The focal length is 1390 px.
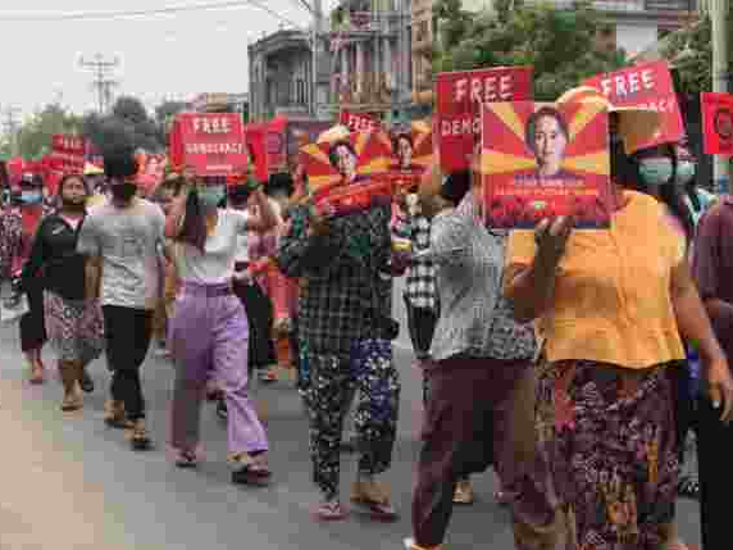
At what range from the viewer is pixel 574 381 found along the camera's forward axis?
4.00 m

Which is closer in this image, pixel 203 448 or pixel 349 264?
pixel 349 264

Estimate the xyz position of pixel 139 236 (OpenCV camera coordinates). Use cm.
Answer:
(-146, -25, 907)

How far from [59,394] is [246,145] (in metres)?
3.00

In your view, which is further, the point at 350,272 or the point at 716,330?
the point at 350,272

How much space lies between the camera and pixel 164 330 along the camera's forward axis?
40.4 ft

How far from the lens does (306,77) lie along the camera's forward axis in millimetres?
78653

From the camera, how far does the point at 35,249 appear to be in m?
10.7

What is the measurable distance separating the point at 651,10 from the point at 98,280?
5323 cm

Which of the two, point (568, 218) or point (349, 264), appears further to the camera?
point (349, 264)

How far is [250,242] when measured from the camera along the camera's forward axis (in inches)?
404

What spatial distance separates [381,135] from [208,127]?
1894 mm

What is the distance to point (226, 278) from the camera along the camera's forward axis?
7.98 m

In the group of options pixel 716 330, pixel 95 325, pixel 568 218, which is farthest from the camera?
pixel 95 325

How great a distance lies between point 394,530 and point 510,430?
1.29 m

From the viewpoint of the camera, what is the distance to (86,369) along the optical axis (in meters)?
12.0

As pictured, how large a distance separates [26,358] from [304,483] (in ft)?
20.9

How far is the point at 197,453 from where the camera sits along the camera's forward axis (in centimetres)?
852

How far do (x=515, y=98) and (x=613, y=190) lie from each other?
1850mm

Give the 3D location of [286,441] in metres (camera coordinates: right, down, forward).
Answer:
(-0.50, 1.05, 8.86)

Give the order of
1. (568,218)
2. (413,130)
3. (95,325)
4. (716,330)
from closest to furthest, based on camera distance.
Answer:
(568,218)
(716,330)
(413,130)
(95,325)

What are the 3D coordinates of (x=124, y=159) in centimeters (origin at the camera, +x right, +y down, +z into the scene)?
(-154, -74, 899)

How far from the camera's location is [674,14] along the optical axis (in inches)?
2371
